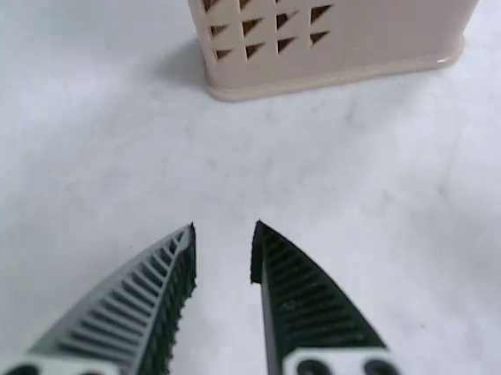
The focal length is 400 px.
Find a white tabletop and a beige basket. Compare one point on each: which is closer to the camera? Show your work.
White tabletop: at (50, 127), depth ≈ 23.6 cm
Beige basket: at (359, 30), depth ≈ 18.7 cm
Depths: 18.7 < 23.6
Answer: beige basket
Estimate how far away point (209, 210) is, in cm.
19.1
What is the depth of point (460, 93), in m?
0.196
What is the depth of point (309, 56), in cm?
19.7
